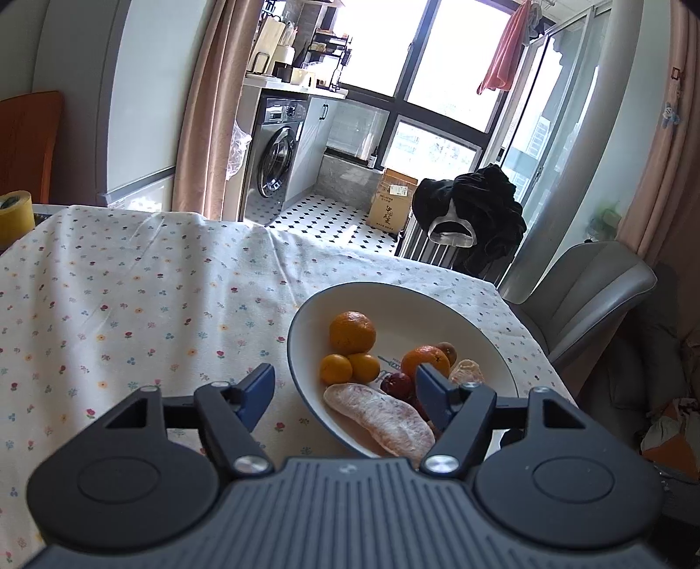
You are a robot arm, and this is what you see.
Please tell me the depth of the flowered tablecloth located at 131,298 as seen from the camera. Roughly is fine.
10 inches
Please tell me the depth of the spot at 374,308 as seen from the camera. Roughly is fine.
13 inches
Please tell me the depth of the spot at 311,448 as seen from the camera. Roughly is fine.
8 inches
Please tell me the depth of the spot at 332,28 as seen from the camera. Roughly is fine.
82 inches
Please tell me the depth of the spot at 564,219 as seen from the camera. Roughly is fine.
40 inches
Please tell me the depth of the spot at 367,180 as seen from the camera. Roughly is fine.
105 inches
